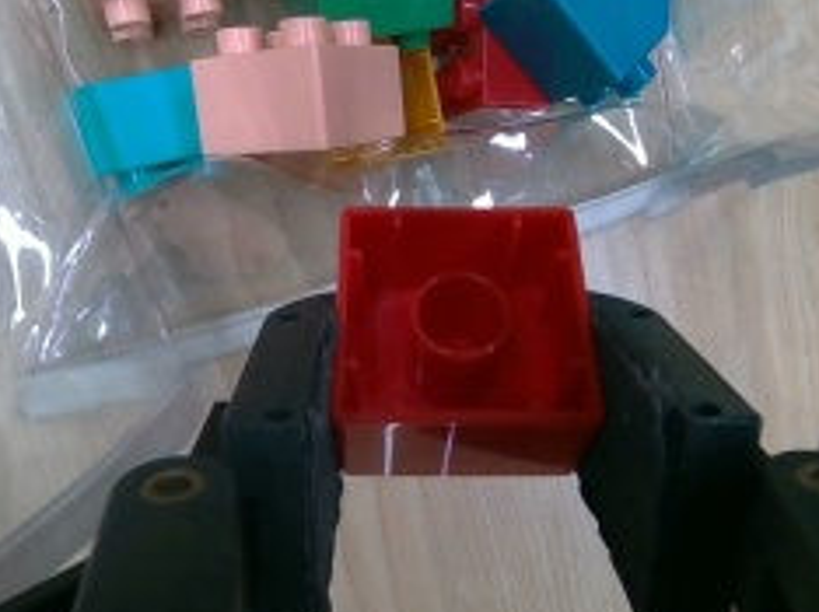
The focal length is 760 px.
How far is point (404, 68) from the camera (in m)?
0.181
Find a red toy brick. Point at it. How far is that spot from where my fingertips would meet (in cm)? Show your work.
Where the fingertips would meet: pixel (455, 345), depth ≈ 11.2 cm
Red toy brick: pixel (463, 337), depth ≈ 9.4 cm
Forward = object depth - fingertip depth = 9.4 - 11.2 = -1.8 cm
Right of the fingertips ≈ 0.0 cm
Down from the fingertips ≈ -0.2 cm
Distance = √(forward² + right² + down²) = √((-1.8)² + 0.0² + (-0.2)²) = 1.8 cm
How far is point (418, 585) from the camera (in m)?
0.231
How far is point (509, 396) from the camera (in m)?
0.091
